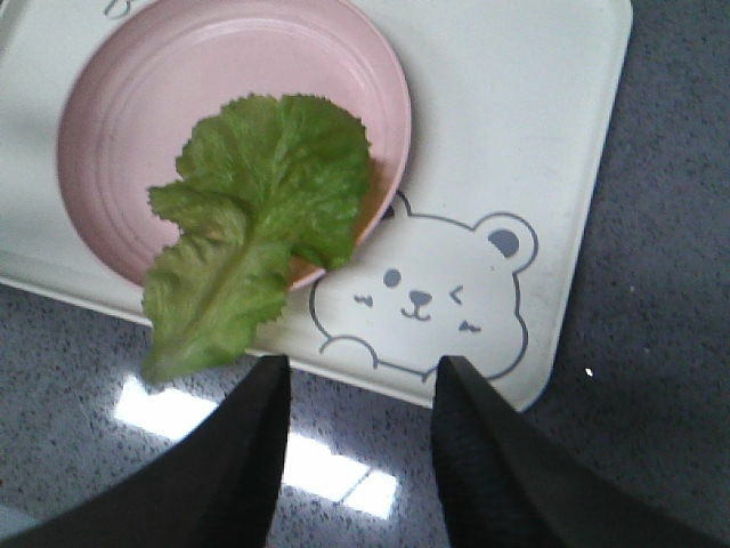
**Question:** Counting everything to the gripper's right as seen by the camera, is the leaf one of the things counted?
**Answer:** No.

**Question:** Would at least one of these be false in the camera view: 'the leaf is left of the gripper', 'the gripper is right of the leaf'?
**Answer:** No.

